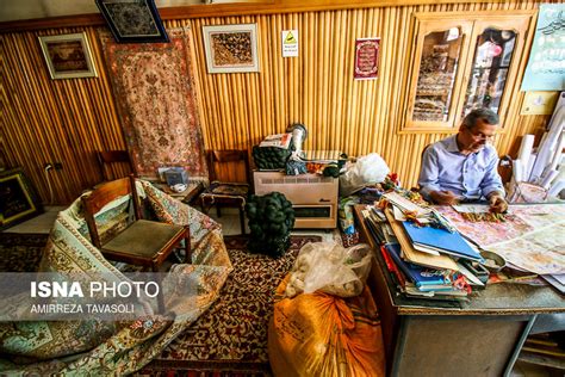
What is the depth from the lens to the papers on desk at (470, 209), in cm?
146.3
